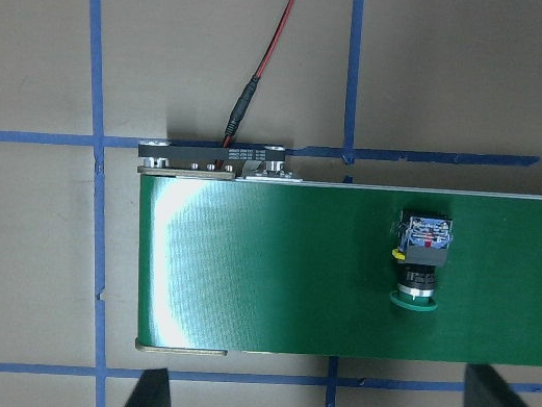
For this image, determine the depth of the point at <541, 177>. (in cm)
46.7cm
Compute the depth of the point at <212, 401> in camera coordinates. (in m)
0.507m
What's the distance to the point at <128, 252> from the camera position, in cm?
48.0cm
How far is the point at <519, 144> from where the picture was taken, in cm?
46.2cm
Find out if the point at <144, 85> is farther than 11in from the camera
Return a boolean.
true
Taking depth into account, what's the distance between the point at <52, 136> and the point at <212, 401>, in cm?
31.2cm
